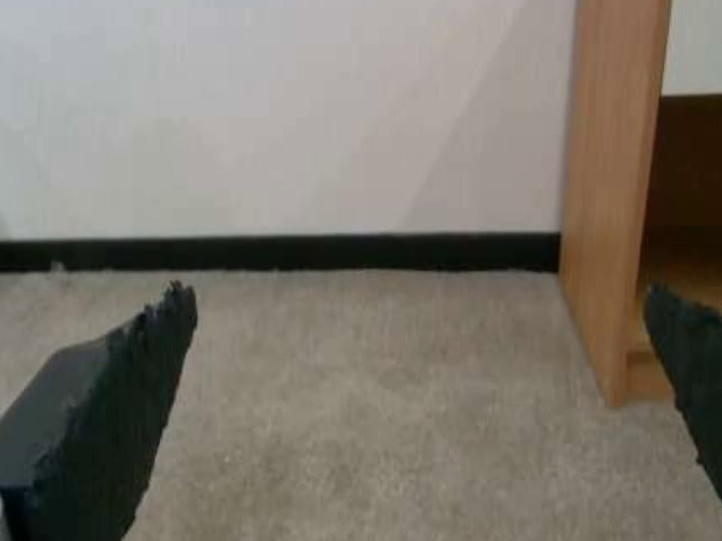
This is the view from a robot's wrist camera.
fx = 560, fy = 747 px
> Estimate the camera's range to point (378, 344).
approx. 79.5 centimeters
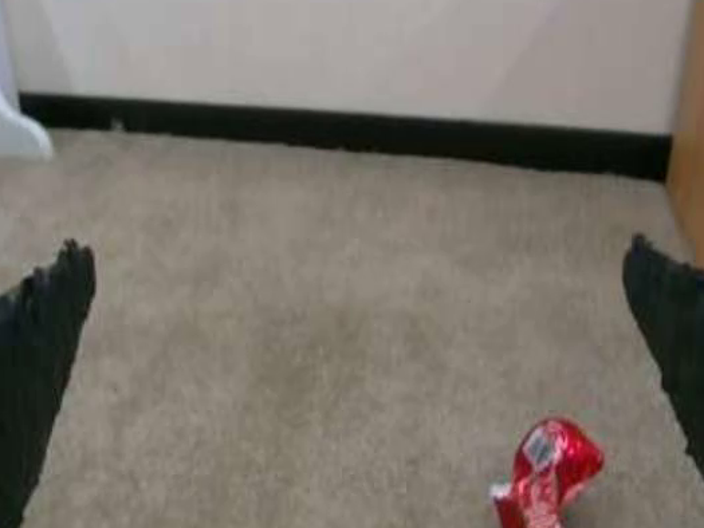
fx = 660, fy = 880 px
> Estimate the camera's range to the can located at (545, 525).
approx. 41.6 centimeters
